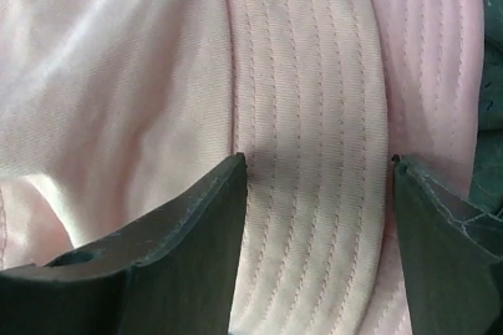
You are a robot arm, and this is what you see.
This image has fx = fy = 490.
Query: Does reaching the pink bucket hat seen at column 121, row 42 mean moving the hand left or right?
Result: Left
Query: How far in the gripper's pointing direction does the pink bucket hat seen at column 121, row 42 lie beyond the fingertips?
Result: 2.6 cm
